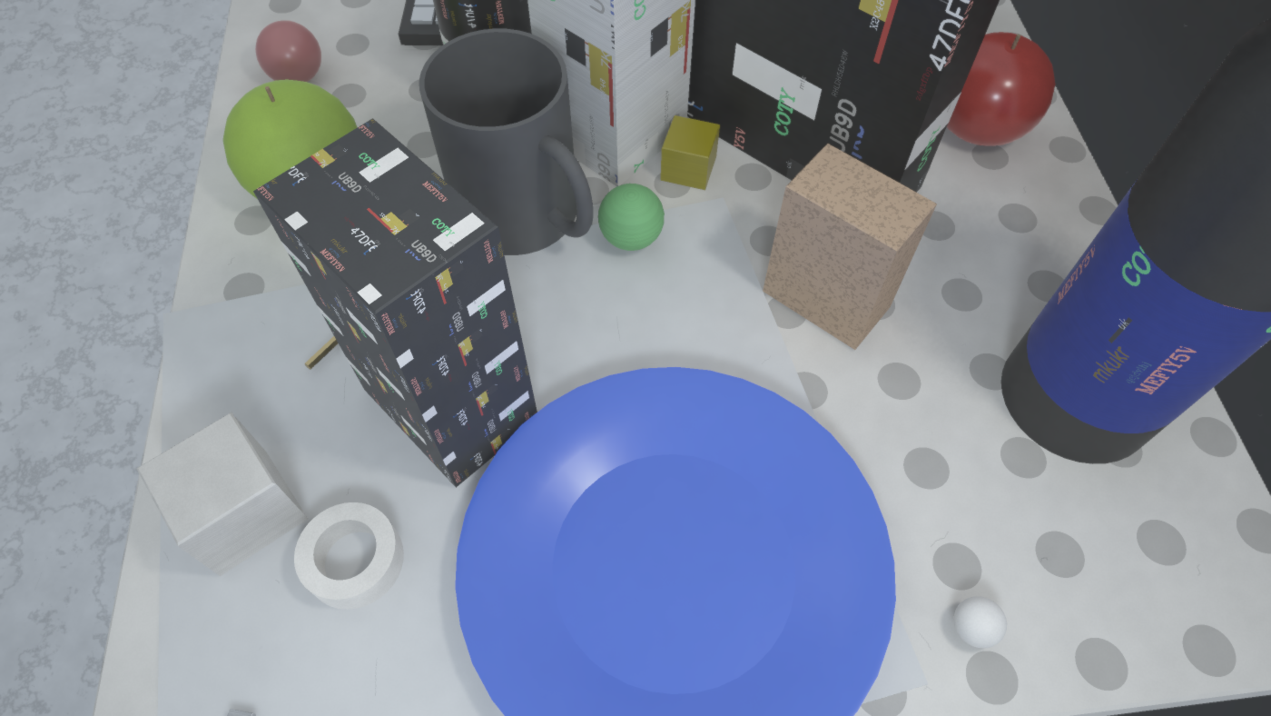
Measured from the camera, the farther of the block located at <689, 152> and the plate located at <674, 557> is the block.
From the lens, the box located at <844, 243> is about 0.47 m away.
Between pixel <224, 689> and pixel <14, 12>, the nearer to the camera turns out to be pixel <224, 689>.
